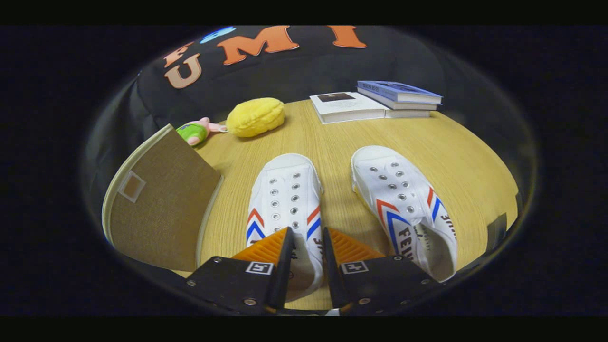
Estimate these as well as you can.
(1) More than 69 centimetres between the camera and the pale wooden table seen at (332,142)? (yes/no)
Solution: no
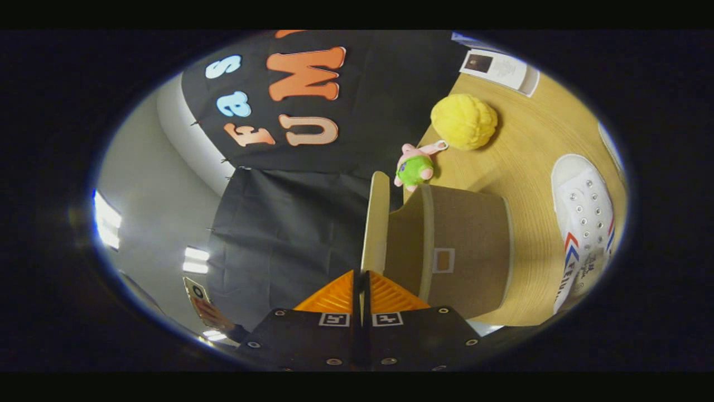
(2) More than 200 centimetres between the camera and the spot at (314,240)? (yes/no)
Solution: no
